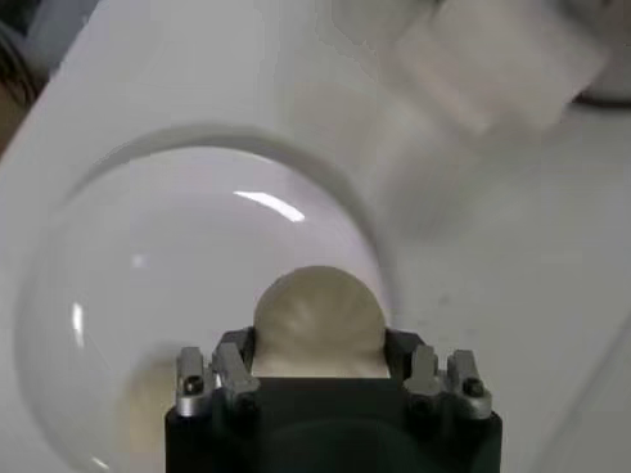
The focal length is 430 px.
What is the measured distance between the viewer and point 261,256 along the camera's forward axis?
1.252 feet

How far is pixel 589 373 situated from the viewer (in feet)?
1.516

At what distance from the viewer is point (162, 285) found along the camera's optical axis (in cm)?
37.2

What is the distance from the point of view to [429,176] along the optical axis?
1.356 feet

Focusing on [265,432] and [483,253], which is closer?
[265,432]

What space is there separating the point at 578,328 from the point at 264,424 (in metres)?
0.434

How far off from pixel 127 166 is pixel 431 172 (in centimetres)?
27.3

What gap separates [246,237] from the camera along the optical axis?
1.237 ft

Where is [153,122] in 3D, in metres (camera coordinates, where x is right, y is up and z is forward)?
(-0.141, 0.099, 0.365)

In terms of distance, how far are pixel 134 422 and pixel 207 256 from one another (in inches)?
6.34

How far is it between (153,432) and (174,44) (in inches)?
13.37

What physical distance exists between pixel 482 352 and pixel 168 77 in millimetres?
399

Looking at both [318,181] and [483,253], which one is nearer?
[318,181]

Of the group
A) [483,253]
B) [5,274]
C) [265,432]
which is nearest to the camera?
[265,432]

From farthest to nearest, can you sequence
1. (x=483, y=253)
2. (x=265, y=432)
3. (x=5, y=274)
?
(x=483, y=253)
(x=5, y=274)
(x=265, y=432)

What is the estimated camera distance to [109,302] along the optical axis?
1.195 ft

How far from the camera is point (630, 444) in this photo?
472mm

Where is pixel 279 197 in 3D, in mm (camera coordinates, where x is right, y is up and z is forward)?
(-31, 34, 369)

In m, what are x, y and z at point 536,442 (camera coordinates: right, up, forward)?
(0.235, -0.220, 0.457)

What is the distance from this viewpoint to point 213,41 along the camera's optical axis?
0.370m

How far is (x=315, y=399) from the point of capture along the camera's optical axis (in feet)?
0.500

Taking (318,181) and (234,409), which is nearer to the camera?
(234,409)

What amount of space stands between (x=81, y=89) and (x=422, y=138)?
0.306 meters
